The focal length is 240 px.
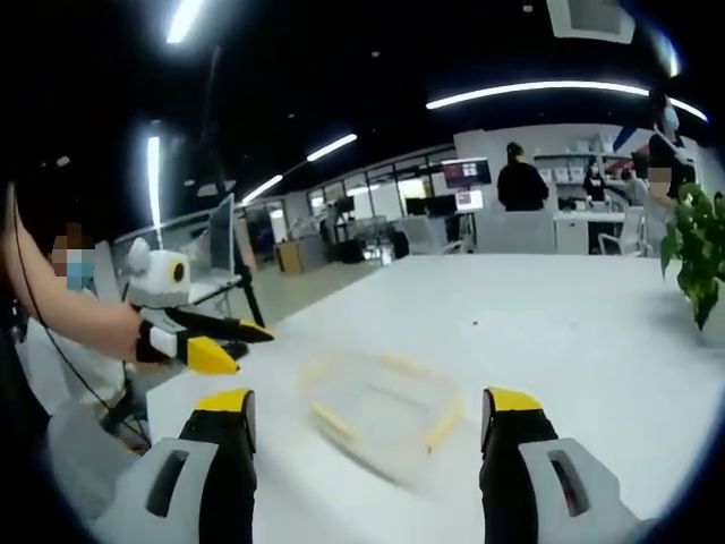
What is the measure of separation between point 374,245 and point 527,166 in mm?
3802

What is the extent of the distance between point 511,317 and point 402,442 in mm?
344

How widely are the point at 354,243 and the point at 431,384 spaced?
4936mm

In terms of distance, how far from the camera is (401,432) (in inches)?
9.54

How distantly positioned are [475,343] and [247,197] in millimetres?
5718

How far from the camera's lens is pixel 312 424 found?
276 mm

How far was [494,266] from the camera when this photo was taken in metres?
0.766

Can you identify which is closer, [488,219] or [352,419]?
[352,419]

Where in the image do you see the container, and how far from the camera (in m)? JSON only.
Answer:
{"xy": [380, 409], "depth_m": 0.287}

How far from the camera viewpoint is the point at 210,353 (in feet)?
0.515

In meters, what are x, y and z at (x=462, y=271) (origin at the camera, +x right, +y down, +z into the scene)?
(0.336, -0.027, 0.784)

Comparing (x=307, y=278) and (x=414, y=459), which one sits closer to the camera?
(x=414, y=459)

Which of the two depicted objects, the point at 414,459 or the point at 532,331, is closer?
the point at 414,459

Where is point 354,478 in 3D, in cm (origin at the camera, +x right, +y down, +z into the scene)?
(-1.2, 20.8, 18.7)

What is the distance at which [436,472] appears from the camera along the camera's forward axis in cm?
17.7

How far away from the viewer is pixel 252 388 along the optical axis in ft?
1.206

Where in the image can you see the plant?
(697, 255)

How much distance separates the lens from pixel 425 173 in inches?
196.66

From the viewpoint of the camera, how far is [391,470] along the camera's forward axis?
0.191 m
